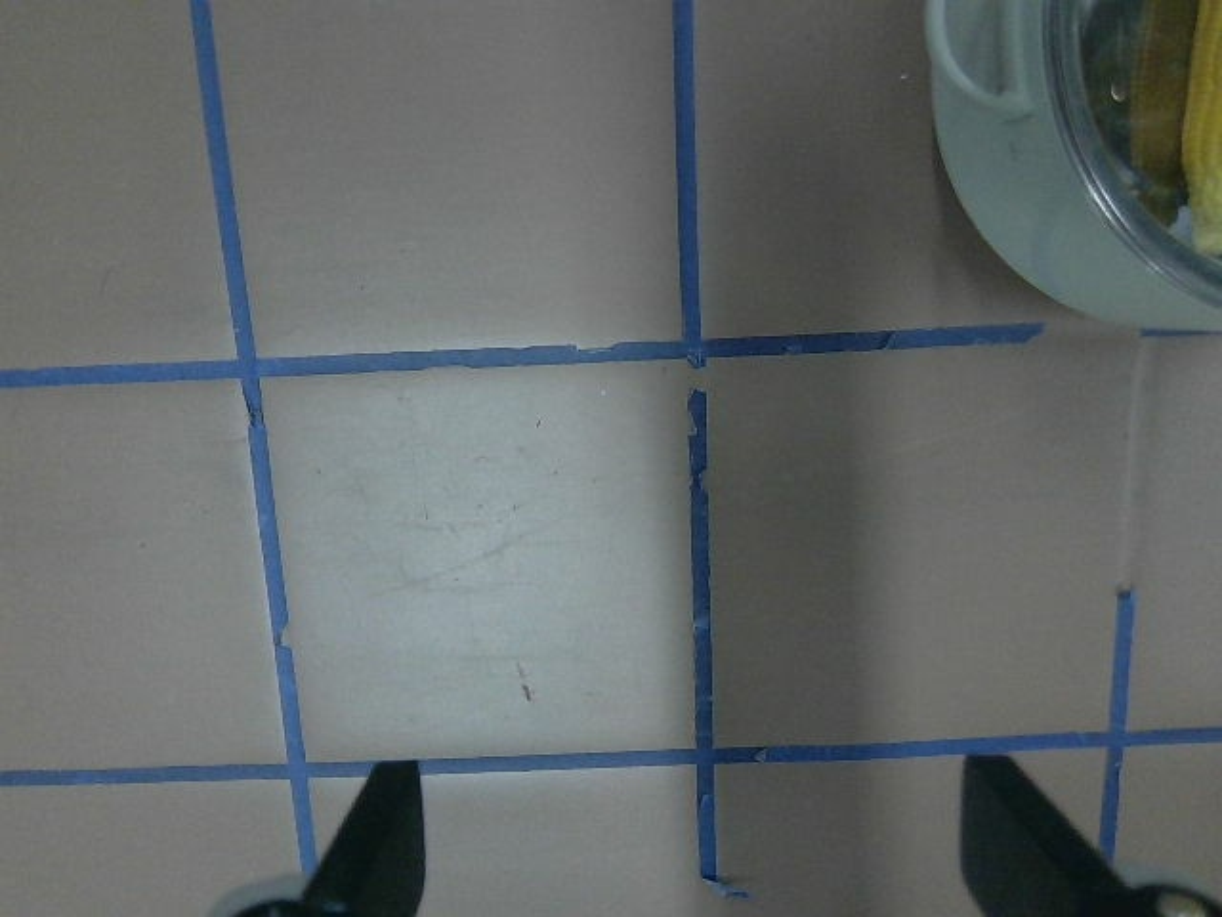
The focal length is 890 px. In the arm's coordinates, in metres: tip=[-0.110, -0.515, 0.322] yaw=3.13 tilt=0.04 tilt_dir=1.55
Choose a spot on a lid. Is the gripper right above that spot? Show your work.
Lid: at (1135, 65)
Spot straight below the gripper: (643, 475)
Offset right in the picture ≈ 0.220 m
Offset up in the picture ≈ 0.191 m
Picture right, in the arm's axes = (cos(yaw), sin(yaw)) = (cos(3.13), sin(3.13)) = (-1.000, 0.012)
Picture up, in the arm's axes = (-sin(yaw), cos(yaw)) = (-0.012, -1.000)
Move = offset right × picture right + offset up × picture up = 0.220 × (-1.000, 0.012) + 0.191 × (-0.012, -1.000) = (-0.222, -0.188) m
Target = tip + move = (-0.110, -0.515) + (-0.222, -0.188) = (-0.332, -0.703) m
Distance to move = √((-0.222)² + (-0.188)²) = 0.291 m
Lined up (within 0.02 m)? 0.291 ≥ 0.02, so no
